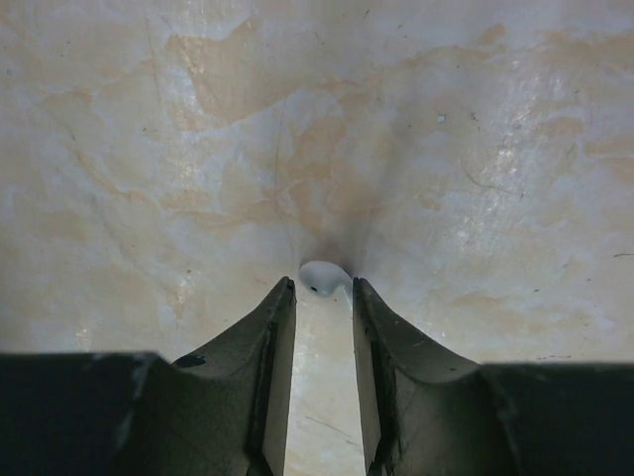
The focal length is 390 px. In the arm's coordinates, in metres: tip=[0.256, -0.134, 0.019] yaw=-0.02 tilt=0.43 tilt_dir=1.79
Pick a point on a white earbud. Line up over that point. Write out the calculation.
White earbud: at (322, 277)
Spot straight below the gripper: (326, 278)
Offset right in the picture ≈ -0.002 m
Offset up in the picture ≈ 0.000 m
Picture right, in the arm's axes = (cos(yaw), sin(yaw)) = (cos(-0.02), sin(-0.02)) = (1.000, -0.020)
Picture up, in the arm's axes = (-sin(yaw), cos(yaw)) = (0.020, 1.000)
Move = offset right × picture right + offset up × picture up = -0.002 × (1.000, -0.020) + 0.000 × (0.020, 1.000) = (-0.002, 0.000) m
Target = tip + move = (0.256, -0.134) + (-0.002, 0.000) = (0.254, -0.134) m
Length of the move = √((-0.002)² + 0.000²) = 0.002 m
Already lined up (within 0.02 m)? 0.002 < 0.02, so yes
